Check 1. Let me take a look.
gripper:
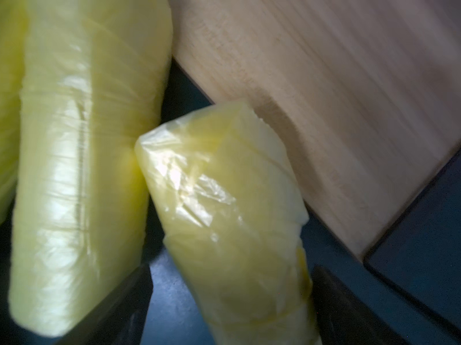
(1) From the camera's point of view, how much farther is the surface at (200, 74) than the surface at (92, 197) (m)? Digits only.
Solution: 0.042
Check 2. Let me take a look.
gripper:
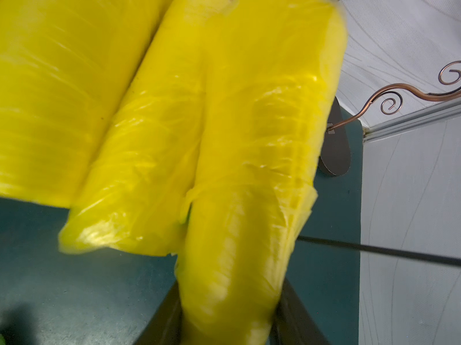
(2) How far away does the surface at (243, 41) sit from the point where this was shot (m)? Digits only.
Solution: 0.072
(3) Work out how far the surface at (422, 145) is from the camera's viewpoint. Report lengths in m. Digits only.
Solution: 0.497
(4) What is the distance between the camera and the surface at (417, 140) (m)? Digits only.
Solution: 0.506
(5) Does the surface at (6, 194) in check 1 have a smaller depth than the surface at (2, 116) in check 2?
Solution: nope
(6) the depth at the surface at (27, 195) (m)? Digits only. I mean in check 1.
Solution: 0.071
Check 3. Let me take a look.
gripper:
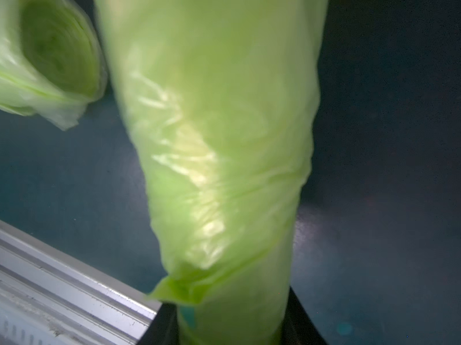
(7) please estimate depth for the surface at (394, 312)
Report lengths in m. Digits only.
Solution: 0.141
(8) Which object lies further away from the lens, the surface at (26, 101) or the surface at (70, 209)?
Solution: surface at (70, 209)
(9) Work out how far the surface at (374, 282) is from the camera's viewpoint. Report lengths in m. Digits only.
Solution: 0.138
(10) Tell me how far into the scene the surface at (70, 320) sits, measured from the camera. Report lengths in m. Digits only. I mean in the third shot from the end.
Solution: 0.074
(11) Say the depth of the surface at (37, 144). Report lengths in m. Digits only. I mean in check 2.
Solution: 0.071
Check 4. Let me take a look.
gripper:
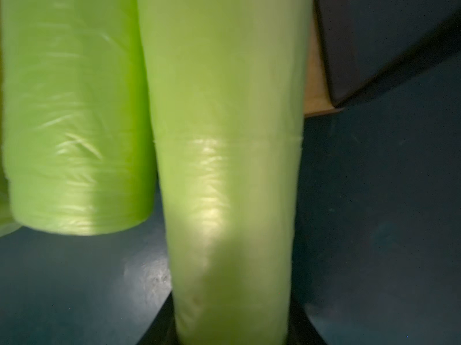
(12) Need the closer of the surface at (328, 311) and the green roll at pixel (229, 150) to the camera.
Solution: green roll at pixel (229, 150)
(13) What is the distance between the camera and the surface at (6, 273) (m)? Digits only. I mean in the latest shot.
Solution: 0.132
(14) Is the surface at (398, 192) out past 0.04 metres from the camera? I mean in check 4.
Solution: yep
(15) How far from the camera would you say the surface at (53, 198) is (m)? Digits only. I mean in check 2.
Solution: 0.076
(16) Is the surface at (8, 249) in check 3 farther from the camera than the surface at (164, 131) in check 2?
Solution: yep
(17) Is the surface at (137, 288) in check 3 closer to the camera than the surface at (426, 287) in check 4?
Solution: nope
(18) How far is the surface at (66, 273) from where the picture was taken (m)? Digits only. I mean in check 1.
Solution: 0.072
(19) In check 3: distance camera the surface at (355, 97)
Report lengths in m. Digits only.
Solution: 0.115
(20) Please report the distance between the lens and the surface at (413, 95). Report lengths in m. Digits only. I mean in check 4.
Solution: 0.094
